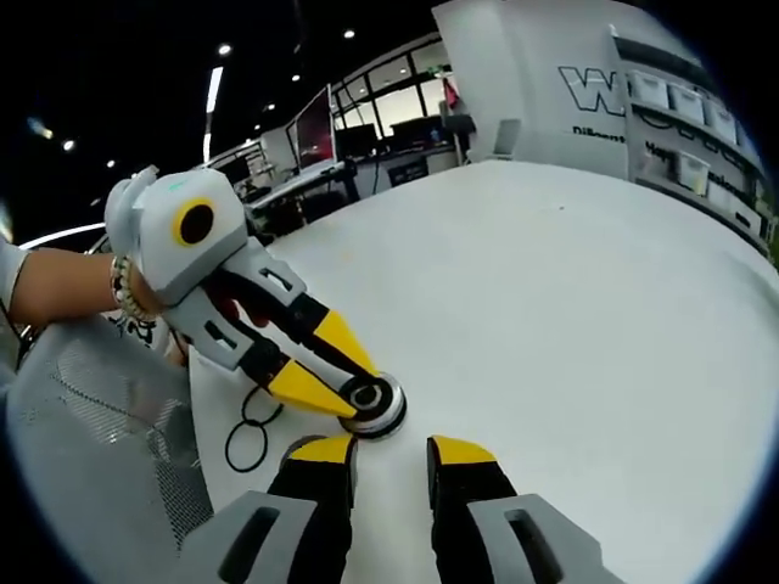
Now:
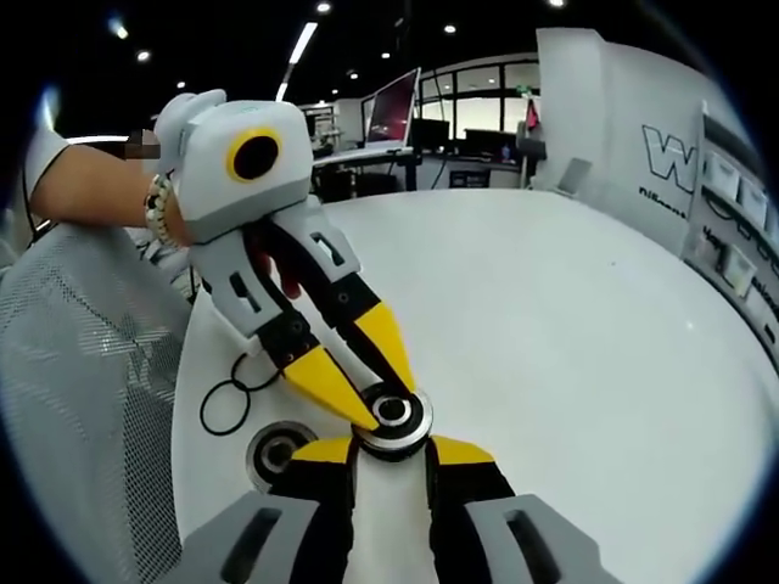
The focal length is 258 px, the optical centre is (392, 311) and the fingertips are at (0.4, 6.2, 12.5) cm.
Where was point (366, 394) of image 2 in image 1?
[343, 390]
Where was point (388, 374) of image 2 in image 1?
[353, 367]
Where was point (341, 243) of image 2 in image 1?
[286, 272]
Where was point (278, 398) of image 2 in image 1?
[287, 422]
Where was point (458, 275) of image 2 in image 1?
[413, 267]
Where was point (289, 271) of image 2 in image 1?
[251, 307]
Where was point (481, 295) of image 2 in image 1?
[438, 278]
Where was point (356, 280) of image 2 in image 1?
[305, 298]
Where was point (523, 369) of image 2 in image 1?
[492, 332]
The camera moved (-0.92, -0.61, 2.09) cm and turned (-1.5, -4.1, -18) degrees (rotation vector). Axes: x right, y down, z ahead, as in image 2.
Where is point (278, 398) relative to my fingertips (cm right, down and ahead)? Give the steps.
Same point in image 1: (287, 422)
Lens distortion: large, but it has little effect on this depth
Without the rotation = (287, 422) rotated by (1.5, 4.1, 18) degrees = (282, 378)
Shift in y = 378 - 398 = -20 px
Pixels from centre = 378 - 311 = 67 px
Depth = (focal length * move down - pixels from centre * move ahead) / shift = (258 * (-0.61) - 67 * 2.09) / (-20) = (-157.38 - 140.03) / (-20) = -297.41 / (-20) = 14.9 cm
Right of the camera: about -7.5 cm
Down from the camera: about 5.6 cm
From the fingertips = (right, down, depth) - fingertips = (-7.5, 5.6, 14.9) - (0.4, 6.2, 12.5) = (-7.9, -0.6, 2.4) cm
Would closing now pinch that exact spot? no
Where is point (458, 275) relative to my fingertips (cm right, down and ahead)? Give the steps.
Same point in image 1: (413, 267)
Lens distortion: too large to triangulate
Depth by eye: about 26.8 cm
Right of the camera: about 7.1 cm
Down from the camera: about -3.9 cm
From the fingertips = (right, down, depth) - fingertips = (7.1, -3.9, 26.8) - (0.4, 6.2, 12.5) = (6.7, -10.1, 14.3) cm
Would closing now pinch that exact spot? no
